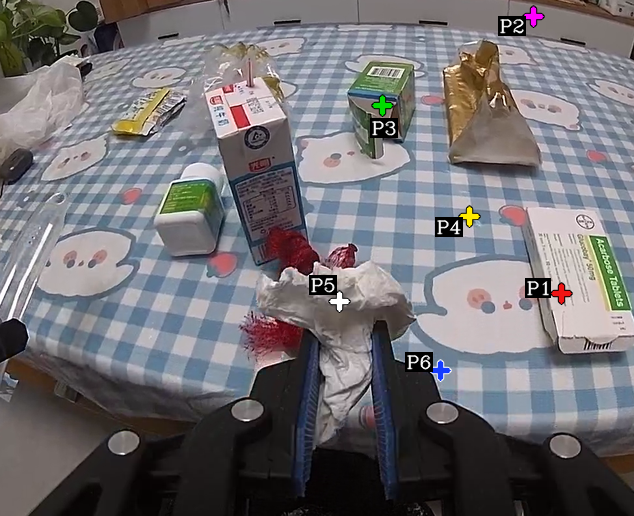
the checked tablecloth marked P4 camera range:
11.4 in
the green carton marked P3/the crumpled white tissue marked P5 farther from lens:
the green carton
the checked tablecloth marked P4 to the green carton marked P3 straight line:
5.0 in
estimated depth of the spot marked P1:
8.3 in
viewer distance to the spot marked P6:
8.6 in
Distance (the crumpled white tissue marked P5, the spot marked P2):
62.2 in
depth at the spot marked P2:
44.7 in
